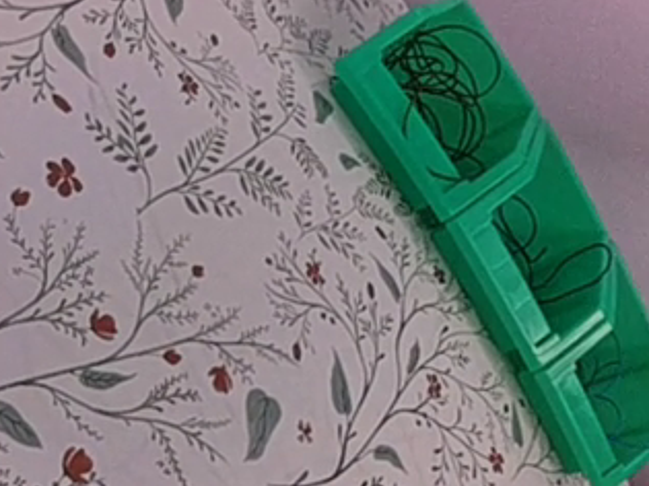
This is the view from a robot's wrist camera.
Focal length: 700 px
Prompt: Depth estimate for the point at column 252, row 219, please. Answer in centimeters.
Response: 33.4 cm

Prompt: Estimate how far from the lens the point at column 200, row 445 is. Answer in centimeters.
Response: 24.9 cm

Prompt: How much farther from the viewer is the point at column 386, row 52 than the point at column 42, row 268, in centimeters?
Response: 21.3 cm

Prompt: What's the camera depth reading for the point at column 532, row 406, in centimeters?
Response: 49.9 cm

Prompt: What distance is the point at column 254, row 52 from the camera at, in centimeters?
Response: 40.6 cm

